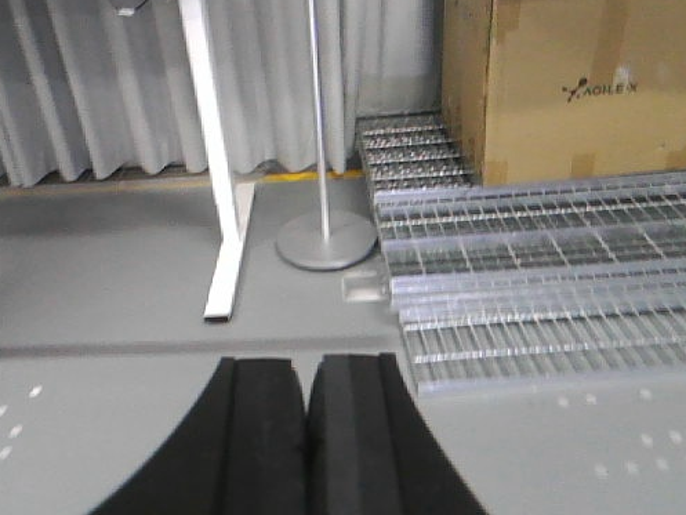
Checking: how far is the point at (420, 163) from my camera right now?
1.76 meters.
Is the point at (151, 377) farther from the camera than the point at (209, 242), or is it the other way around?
The point at (209, 242).
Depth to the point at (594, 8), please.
1.41 meters.
